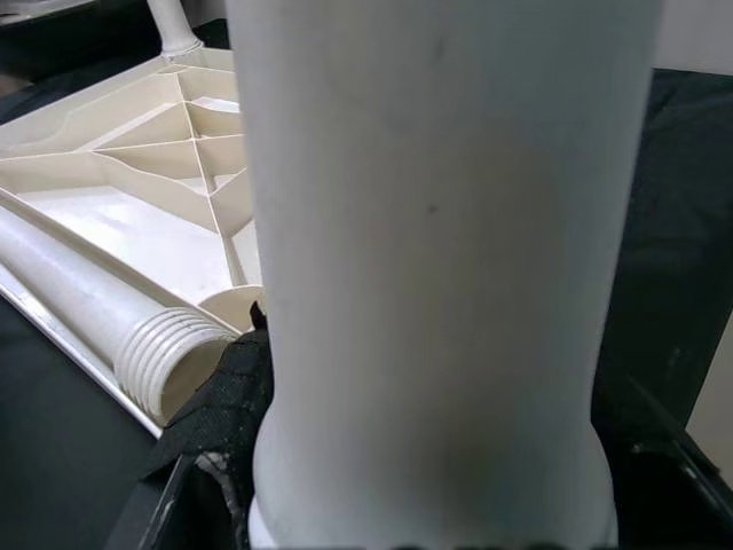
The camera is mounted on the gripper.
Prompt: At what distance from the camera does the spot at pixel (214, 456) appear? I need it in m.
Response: 0.060 m

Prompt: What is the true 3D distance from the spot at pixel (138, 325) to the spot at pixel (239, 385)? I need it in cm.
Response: 17.1 cm

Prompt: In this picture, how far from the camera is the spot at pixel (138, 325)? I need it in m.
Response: 0.216 m

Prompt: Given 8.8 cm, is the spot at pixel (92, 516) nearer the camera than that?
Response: no

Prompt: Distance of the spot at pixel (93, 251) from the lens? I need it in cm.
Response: 29.4 cm

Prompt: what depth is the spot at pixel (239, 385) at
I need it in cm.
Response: 7.0 cm

